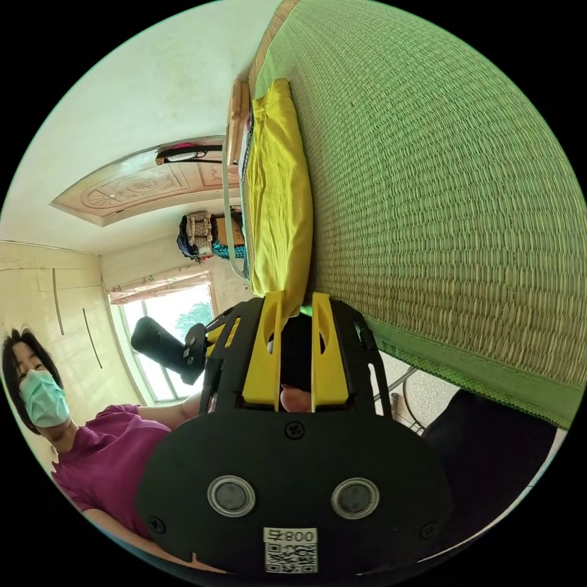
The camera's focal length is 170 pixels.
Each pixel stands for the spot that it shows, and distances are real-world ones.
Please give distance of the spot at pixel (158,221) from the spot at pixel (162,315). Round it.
About 1.75 meters apart.
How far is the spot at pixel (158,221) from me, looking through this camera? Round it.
Approximately 1.74 meters.
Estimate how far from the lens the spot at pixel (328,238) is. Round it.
The camera is 0.16 meters from the spot at pixel (328,238).
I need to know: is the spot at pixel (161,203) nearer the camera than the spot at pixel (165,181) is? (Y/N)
N
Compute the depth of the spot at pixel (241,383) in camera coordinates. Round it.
The depth is 0.06 meters.
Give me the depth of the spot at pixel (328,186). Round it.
I'd estimate 0.14 meters.
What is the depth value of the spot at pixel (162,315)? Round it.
Its depth is about 2.66 meters.
